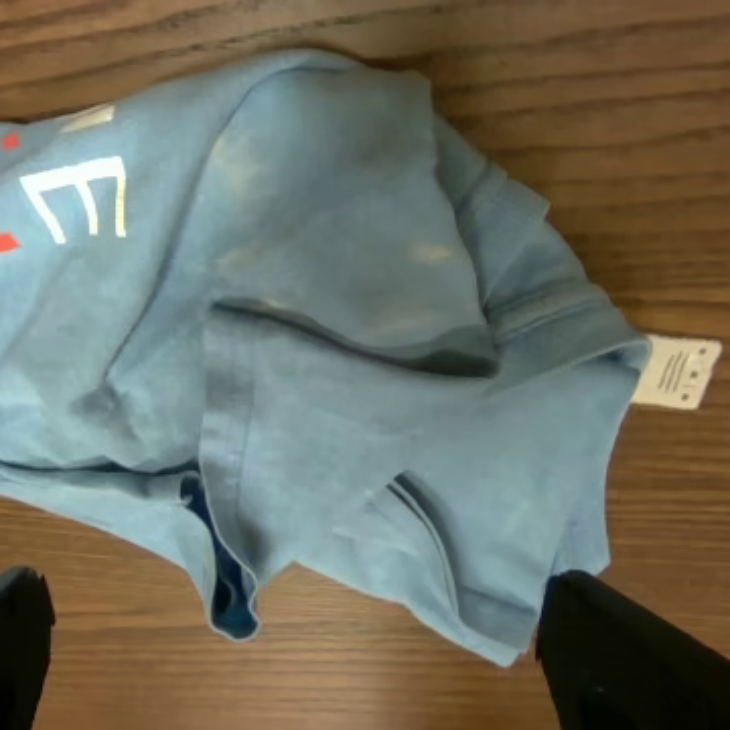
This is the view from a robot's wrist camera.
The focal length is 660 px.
Query: How close are the fingertips to the light blue garment at pixel <193, 313>, distance-wise? Report lengths in millimetres.
Result: 131
Query: If the end effector travels 310 mm straight along where it's pointed, does it stop short of the small white paper tag at pixel <680, 366>? Answer yes or no.
Result: no
Query: Is the small white paper tag at pixel <680, 366> on the left or right of the gripper as seen in the photo?
Result: right
